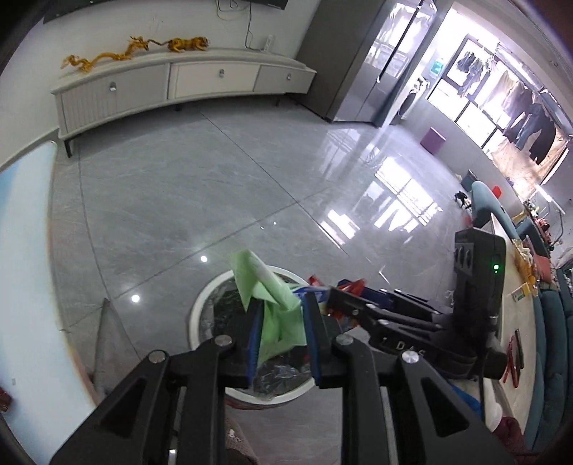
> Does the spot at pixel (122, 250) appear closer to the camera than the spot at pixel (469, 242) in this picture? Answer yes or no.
No
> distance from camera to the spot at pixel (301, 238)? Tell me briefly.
I'd say 835 millimetres.
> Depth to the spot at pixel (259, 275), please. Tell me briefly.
Roughly 120 millimetres.
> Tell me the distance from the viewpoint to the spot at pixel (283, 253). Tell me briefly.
Roughly 767 millimetres from the viewpoint.
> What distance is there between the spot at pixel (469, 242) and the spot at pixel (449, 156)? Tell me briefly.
About 3883 millimetres apart.
